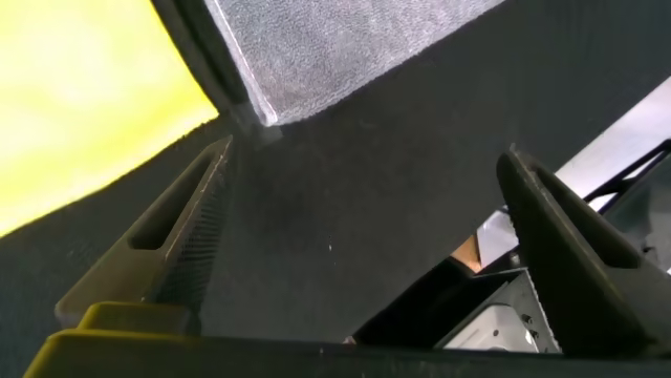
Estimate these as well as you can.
Please tell me whether point (420, 205) or point (604, 146) is farther from the camera. Of point (420, 205) and point (604, 146), the one farther from the camera is point (604, 146).
please estimate depth for point (181, 224)
(in m) From the viewpoint of this photo, point (181, 224) is 0.083 meters away.
Would point (593, 227) be farther from the viewpoint than point (494, 322)? Yes or no? No
Please compute the straight-line distance between point (593, 227) and point (611, 274). (in m) The segment joining point (593, 227) and point (611, 274) has a length of 0.015 meters.
What's the spatial distance between point (420, 205) and point (494, 322)? (in m) As the crow flies, point (420, 205) to point (494, 322) is 0.196 meters.
Depth estimate for point (424, 44), please. (in m) The distance from the camera to point (424, 44) is 0.206 meters.
